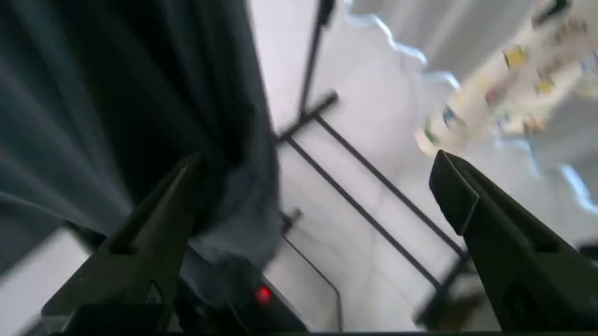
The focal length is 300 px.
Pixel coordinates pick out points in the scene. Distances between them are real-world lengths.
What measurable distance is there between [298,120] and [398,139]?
393mm

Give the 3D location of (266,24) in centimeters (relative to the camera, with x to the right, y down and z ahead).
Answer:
(-13.4, -61.4, 127.6)

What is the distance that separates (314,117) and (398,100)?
1.191ft

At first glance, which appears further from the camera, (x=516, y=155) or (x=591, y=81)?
(x=516, y=155)

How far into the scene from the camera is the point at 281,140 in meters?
1.062

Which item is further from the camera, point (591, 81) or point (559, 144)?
point (559, 144)

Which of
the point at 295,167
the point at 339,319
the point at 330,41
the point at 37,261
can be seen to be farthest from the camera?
the point at 330,41

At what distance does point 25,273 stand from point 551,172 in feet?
4.925

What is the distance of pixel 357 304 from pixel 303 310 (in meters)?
0.330

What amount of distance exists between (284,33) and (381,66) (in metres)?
0.435

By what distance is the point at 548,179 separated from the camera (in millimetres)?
1140

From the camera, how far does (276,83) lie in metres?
1.174

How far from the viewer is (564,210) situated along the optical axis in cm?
109.7

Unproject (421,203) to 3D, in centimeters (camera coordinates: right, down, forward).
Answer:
(43.4, 12.4, 105.2)

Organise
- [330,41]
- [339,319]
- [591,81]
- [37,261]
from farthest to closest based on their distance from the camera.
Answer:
[330,41] → [339,319] → [591,81] → [37,261]

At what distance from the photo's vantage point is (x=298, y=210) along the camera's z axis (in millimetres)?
998

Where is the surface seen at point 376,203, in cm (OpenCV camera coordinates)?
(26.7, 12.1, 103.1)

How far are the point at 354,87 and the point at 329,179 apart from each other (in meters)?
0.421

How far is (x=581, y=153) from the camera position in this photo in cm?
101.1

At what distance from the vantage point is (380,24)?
1344 mm

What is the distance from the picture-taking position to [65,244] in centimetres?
28.2

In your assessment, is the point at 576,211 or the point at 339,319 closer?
the point at 339,319

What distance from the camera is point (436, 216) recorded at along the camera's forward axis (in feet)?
3.400
